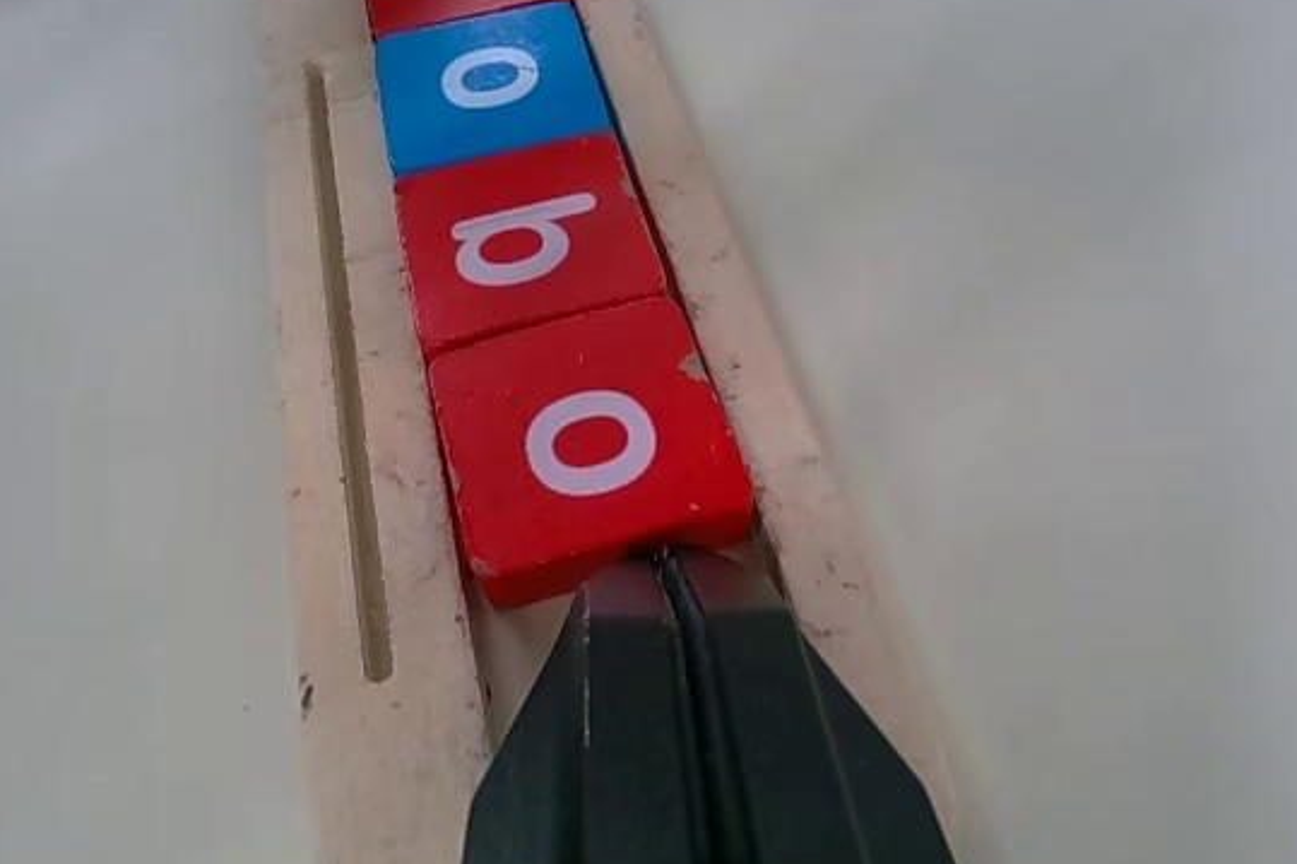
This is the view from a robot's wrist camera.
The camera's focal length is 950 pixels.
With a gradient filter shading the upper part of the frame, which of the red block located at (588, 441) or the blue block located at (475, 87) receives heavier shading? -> the blue block
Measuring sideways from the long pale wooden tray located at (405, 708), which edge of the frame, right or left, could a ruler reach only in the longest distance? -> right
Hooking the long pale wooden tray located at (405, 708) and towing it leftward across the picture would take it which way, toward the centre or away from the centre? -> away from the centre
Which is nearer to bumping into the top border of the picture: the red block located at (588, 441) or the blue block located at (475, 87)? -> the blue block
